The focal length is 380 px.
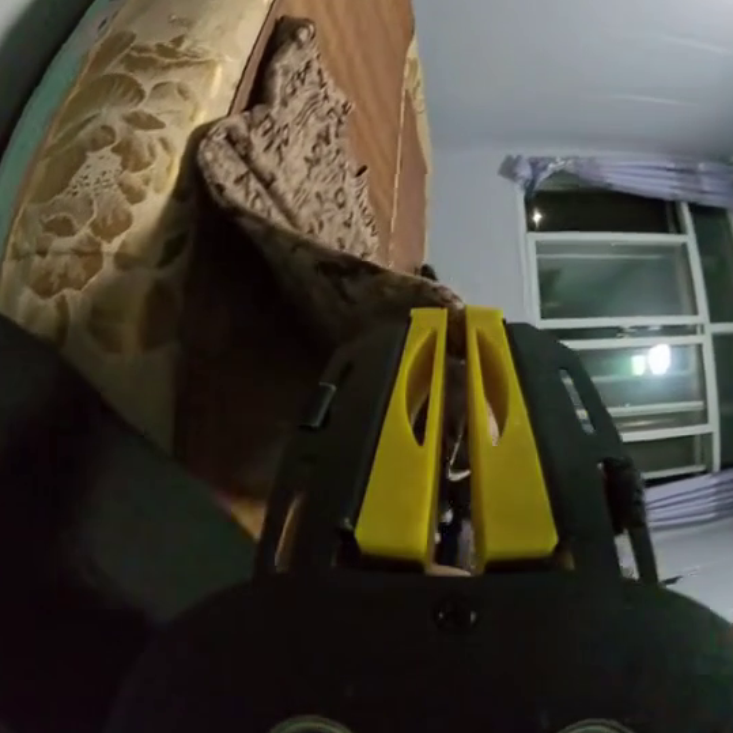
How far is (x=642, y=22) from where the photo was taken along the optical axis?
1.245 m

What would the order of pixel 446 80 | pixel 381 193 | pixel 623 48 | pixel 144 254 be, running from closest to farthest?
pixel 144 254 → pixel 381 193 → pixel 623 48 → pixel 446 80

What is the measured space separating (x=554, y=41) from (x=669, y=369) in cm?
268.2

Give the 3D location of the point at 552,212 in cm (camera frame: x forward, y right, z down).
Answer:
(281.5, 155.3, -130.2)

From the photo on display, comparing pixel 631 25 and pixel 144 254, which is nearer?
pixel 144 254

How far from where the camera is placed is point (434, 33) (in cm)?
176.1

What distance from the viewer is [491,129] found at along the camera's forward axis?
2586 mm

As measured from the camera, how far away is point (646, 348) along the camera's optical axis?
8.471 feet

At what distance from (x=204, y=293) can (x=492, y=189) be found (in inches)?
120.87

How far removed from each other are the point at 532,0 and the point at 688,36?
106.5cm

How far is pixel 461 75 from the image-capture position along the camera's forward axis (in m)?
2.083

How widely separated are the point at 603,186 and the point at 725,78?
4.554 feet

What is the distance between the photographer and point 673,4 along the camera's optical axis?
103.0cm

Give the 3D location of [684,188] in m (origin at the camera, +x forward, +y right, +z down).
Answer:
(2.311, 2.713, -1.521)

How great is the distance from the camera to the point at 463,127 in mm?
2619

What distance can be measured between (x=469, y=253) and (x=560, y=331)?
3.125 feet

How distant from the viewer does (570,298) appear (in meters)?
2.797

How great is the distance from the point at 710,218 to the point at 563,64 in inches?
81.85

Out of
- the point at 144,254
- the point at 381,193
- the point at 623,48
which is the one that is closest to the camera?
the point at 144,254

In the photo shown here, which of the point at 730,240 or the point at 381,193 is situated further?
the point at 730,240

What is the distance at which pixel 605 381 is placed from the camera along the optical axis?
2.673 m

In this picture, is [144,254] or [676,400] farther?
[676,400]

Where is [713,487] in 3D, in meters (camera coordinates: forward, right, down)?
(2.166, 2.668, 1.092)
